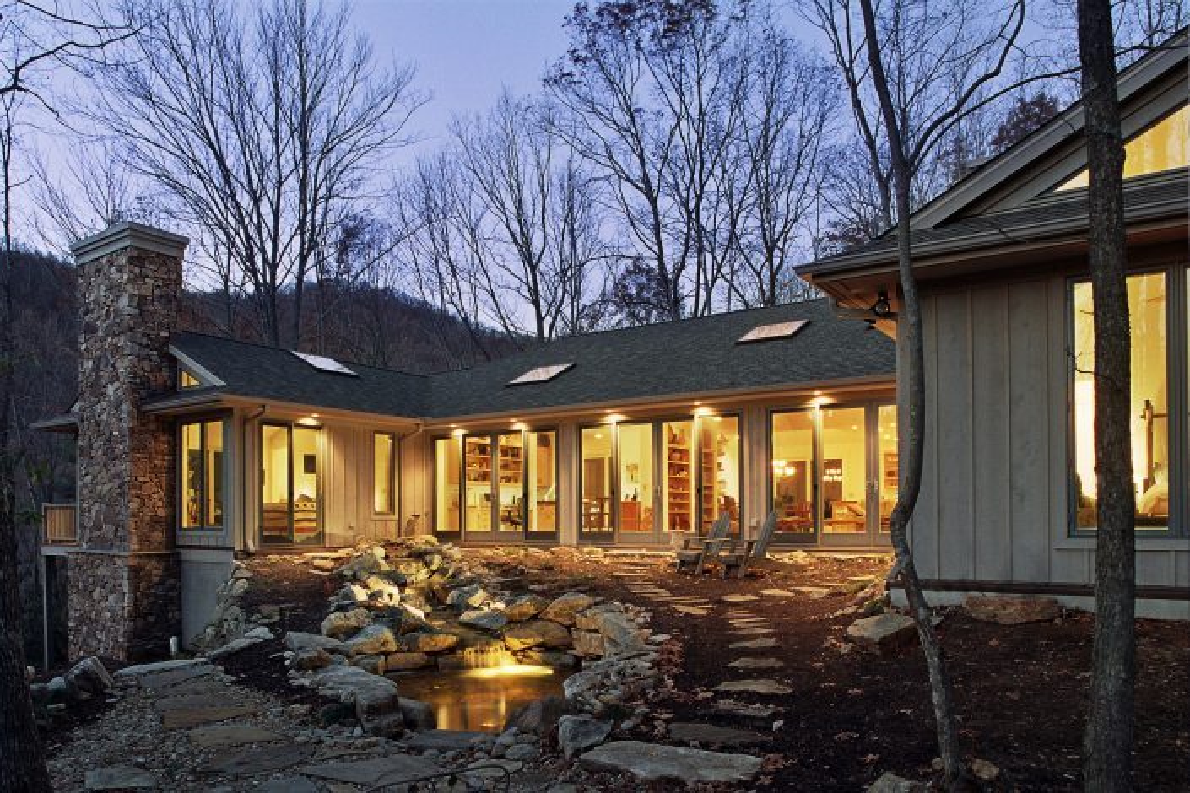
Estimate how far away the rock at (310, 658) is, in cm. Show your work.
Endpoints: (288, 661), (331, 658)
Physical size ≈ 38.7 cm
Size in the image = √((331 − 288)² + (661 − 658)²) = 43 px
Focal length ≈ 880 px
Depth = focal length × physical size / size in the image = 880 × 38.7 / 43 = 792.0 cm
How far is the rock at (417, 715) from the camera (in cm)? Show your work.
Endpoints: (400, 712), (435, 712)
Physical size ≈ 26.0 cm
Size in the image = 435 − 400 = 35 px
Depth = focal length × physical size / size in the image = 880 × 26.0 / 35 = 653.7 cm
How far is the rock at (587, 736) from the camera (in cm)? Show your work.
Endpoints: (557, 730), (611, 730)
Physical size ≈ 31.3 cm
Size in the image = 611 − 557 = 54 px
Depth = focal length × physical size / size in the image = 880 × 31.3 / 54 = 510.1 cm
